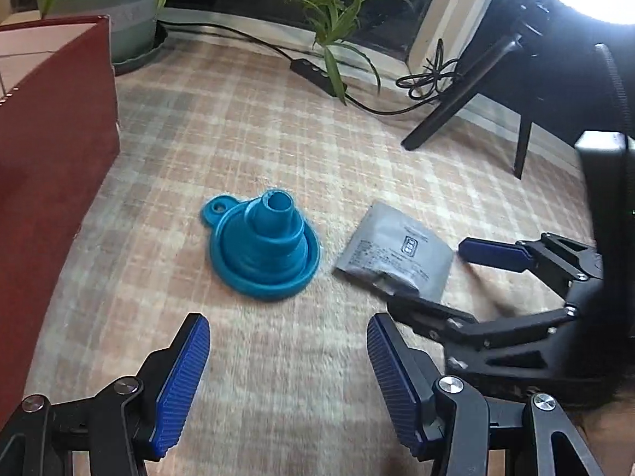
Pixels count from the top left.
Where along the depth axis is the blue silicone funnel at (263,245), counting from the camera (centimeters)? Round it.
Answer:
~16 centimeters
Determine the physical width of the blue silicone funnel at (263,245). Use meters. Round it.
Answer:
~0.06 meters
